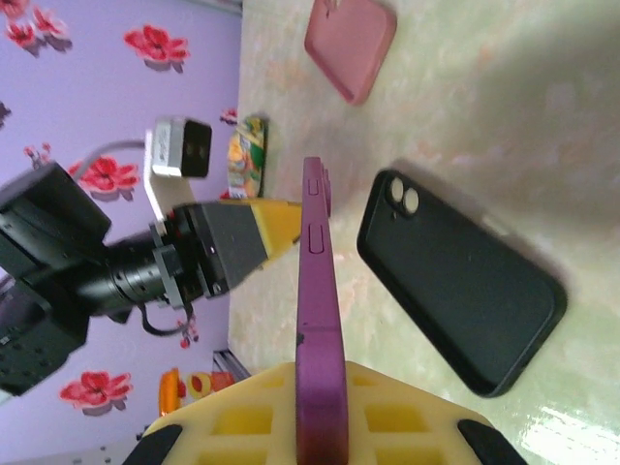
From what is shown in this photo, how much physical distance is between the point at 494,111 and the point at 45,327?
327 millimetres

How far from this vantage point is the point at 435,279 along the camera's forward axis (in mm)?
232

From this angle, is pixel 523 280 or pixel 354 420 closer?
pixel 354 420

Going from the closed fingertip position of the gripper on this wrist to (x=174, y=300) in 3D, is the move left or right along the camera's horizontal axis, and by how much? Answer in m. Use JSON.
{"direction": "left", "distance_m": 0.092}

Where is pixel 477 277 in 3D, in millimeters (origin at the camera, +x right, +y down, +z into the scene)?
(89, 24, 204)

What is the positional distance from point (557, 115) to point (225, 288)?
20.8 centimetres

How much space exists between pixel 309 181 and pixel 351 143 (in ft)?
0.69

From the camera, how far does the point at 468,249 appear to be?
21.0 cm

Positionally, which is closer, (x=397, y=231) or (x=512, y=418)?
(x=512, y=418)

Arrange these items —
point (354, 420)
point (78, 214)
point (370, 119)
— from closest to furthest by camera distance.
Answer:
point (354, 420), point (78, 214), point (370, 119)

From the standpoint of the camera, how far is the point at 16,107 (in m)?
0.65

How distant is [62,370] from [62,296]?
1.688ft

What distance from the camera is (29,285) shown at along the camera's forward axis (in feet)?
0.88

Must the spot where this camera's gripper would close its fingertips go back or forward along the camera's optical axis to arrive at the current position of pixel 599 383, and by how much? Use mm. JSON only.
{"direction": "forward", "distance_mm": 58}

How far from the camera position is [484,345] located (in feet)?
0.65

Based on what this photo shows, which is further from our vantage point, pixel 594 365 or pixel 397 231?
pixel 397 231

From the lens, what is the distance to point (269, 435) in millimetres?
60

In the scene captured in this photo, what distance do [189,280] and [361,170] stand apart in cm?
16.2

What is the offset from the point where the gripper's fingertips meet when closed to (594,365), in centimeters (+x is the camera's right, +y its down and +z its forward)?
(11.3, 1.8, 6.0)

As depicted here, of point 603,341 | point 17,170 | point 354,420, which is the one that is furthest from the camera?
point 17,170

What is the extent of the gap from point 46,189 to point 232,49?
0.66 metres

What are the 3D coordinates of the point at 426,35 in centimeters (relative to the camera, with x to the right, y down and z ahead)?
(7.6, -13.3, 25.1)

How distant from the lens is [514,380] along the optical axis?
0.18 metres

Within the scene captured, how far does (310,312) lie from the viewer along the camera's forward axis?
7.6 cm

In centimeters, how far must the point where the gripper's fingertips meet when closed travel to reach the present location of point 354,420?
2.9

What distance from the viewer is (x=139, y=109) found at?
0.73m

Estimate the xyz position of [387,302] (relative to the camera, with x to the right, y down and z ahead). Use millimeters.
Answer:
(55, 51, 278)
